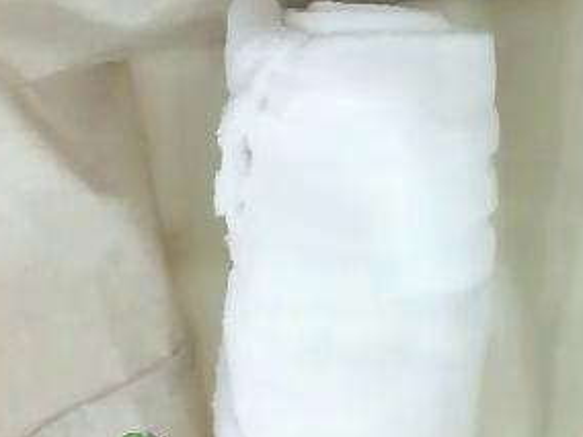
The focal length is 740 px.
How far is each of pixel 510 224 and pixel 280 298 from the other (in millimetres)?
100

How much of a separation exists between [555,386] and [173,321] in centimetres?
15.0

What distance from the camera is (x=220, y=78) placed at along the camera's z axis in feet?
0.897

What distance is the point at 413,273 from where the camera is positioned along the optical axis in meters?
0.193

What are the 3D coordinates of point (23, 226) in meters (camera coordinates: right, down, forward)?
(-0.084, 0.002, 0.224)

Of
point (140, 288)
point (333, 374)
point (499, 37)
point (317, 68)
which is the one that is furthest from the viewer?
point (140, 288)

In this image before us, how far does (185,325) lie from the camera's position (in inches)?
11.77

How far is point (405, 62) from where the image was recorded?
0.594ft

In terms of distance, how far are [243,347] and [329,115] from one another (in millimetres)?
71

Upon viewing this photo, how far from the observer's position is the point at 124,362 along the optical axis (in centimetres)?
25.9

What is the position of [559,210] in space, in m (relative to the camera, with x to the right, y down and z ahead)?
(0.094, -0.003, 0.249)

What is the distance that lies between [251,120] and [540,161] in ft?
0.367

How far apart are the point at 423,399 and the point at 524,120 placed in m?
0.104

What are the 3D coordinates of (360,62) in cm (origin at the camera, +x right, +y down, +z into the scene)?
(1.7, -3.9, 18.1)

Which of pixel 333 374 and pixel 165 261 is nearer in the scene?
pixel 333 374

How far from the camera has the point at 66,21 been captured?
0.197 meters

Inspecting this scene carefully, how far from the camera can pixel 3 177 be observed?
21.7cm

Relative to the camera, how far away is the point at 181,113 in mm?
282

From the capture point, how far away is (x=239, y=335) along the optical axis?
0.211m

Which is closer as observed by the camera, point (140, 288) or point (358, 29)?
point (358, 29)

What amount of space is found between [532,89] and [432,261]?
8.7 cm

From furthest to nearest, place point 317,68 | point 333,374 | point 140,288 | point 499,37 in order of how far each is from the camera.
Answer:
point 140,288 > point 499,37 > point 333,374 > point 317,68

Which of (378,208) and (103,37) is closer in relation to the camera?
(378,208)
